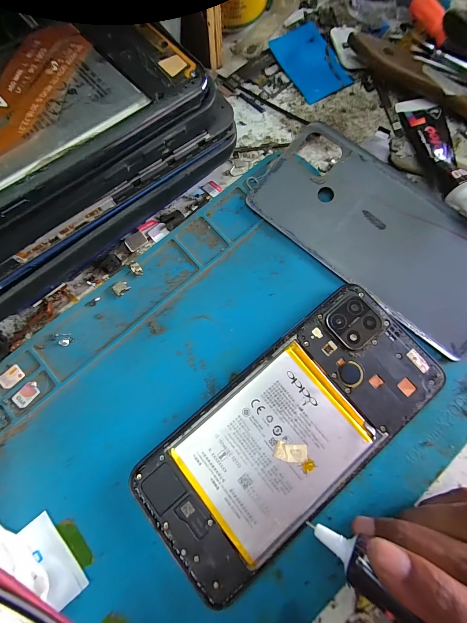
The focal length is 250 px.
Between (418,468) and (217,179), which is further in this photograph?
(217,179)

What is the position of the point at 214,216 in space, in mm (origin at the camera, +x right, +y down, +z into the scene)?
(-12, -61, 162)

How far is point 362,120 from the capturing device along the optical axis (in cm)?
17.9

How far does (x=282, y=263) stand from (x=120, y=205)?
93 millimetres

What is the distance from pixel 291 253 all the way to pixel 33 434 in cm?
17.8

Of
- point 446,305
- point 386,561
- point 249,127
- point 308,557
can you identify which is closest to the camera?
point 386,561

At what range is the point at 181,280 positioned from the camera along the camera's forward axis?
15.3 cm

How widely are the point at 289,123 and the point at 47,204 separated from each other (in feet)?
0.54

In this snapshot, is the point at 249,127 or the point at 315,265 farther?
the point at 249,127

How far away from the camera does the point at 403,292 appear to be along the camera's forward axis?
0.499 ft

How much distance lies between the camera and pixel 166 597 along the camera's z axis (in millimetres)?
122

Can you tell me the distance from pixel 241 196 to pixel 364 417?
0.15 metres

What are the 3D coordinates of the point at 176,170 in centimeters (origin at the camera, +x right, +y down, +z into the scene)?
(-2.9, -7.1, 12.8)

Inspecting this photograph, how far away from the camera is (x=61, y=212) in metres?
0.11

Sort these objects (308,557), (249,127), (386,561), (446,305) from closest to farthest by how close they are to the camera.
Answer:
(386,561) < (308,557) < (446,305) < (249,127)

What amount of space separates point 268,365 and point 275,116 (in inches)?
6.83

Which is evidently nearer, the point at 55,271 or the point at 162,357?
the point at 55,271

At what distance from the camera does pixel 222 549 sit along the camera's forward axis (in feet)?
0.39

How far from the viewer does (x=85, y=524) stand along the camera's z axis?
12.7 cm

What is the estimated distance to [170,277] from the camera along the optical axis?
154 mm

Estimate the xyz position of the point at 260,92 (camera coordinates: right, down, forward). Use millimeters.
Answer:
(19, -158, 182)

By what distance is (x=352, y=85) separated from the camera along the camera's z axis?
0.18 meters

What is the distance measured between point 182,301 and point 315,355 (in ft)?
0.27
